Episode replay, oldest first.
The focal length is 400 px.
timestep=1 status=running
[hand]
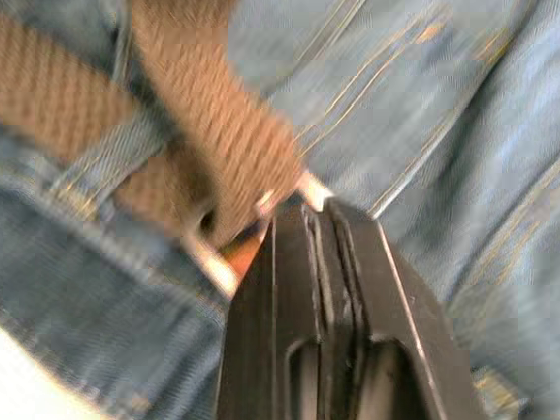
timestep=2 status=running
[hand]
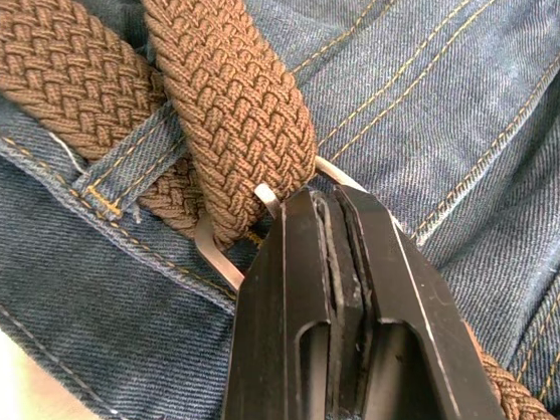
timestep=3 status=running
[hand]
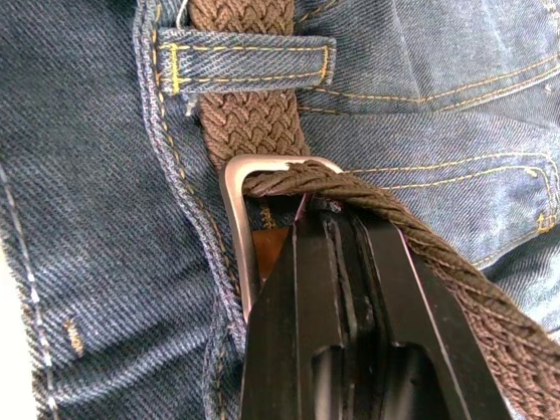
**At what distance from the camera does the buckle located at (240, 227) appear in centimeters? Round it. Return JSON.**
{"result_cm": 9}

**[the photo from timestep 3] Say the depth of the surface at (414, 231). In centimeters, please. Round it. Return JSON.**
{"result_cm": 8}

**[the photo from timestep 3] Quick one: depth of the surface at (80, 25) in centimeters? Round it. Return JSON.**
{"result_cm": 9}

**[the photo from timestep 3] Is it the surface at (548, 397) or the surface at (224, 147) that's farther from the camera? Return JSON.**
{"result": "surface at (224, 147)"}

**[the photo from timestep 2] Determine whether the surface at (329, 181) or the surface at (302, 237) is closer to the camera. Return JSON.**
{"result": "surface at (302, 237)"}

